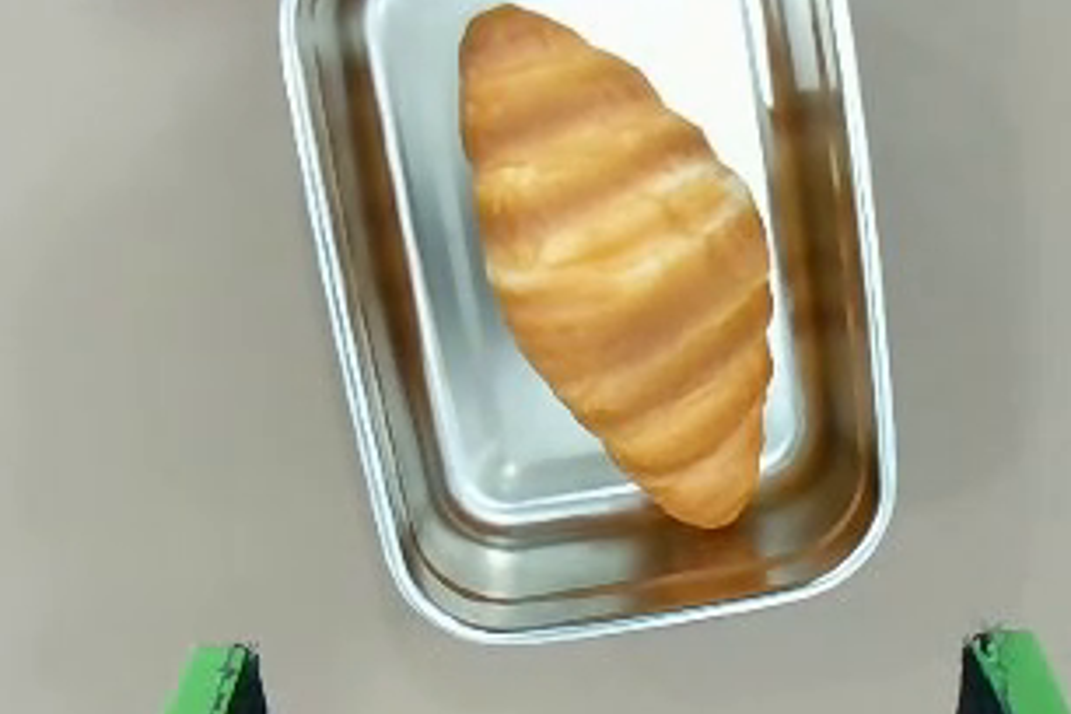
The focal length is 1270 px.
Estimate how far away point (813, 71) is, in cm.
31.2
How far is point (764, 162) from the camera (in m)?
0.333
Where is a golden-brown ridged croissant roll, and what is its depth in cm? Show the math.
Pixel: (621, 236)
Opposite edges: (460, 65), (761, 420)
Span in the image = √((761 - 460)² + (420 - 65)²) = 465 px
True span ≈ 11.7 cm
Distance from the camera = focal length · true span / span in the image = 1270 · 11.7 / 465 = 32.0 cm
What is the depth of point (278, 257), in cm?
34.1
